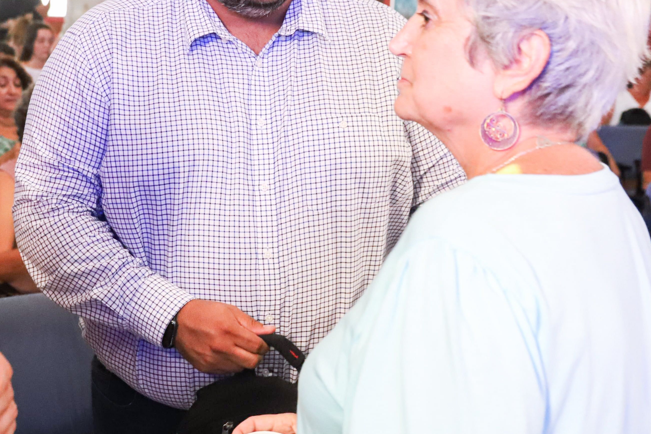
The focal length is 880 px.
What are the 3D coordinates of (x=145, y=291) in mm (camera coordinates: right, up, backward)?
(-327, -136, -1576)

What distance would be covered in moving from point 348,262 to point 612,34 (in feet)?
2.88

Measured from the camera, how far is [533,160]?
974 millimetres

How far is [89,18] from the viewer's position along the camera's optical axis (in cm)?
176

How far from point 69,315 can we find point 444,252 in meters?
1.82

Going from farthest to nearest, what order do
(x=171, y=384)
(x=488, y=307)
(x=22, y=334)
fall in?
(x=22, y=334) > (x=171, y=384) > (x=488, y=307)

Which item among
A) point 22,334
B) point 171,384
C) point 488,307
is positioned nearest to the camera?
point 488,307

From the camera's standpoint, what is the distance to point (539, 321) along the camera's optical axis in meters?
0.87

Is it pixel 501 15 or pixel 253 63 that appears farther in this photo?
pixel 253 63

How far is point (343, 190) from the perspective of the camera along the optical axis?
172 centimetres

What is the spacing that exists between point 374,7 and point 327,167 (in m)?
0.42

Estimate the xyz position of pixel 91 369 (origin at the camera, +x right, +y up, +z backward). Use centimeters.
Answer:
(-54, -35, -198)

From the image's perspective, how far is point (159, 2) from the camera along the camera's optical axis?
1775mm

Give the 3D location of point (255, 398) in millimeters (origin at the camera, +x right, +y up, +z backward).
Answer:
(-119, -303, -1475)

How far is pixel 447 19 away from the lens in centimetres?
100

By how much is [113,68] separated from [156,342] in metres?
0.54

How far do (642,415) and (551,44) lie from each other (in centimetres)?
41

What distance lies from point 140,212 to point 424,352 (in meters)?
0.98

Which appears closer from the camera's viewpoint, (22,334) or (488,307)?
(488,307)

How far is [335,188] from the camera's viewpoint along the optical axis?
5.63 ft

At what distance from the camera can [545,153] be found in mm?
982

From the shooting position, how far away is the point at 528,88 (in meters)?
0.97

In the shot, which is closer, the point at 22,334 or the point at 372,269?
the point at 372,269
